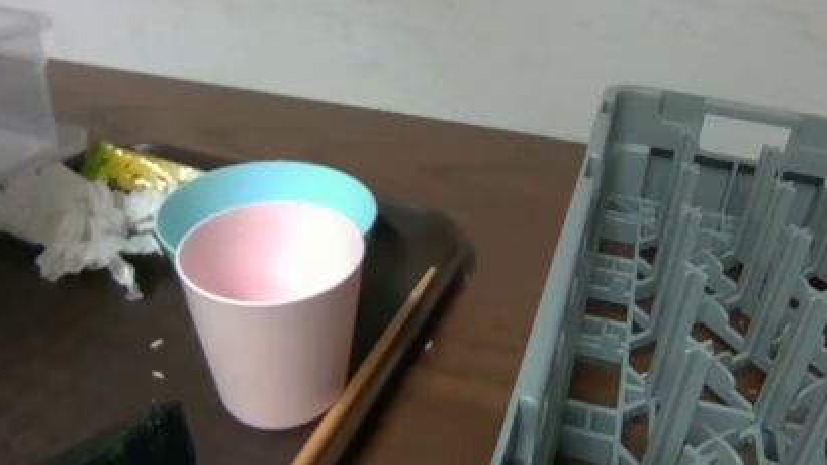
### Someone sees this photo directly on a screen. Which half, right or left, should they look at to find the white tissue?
left

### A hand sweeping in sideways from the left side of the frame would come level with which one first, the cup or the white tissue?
the white tissue

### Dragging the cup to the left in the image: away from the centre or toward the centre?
away from the centre

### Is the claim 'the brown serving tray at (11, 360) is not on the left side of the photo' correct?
no

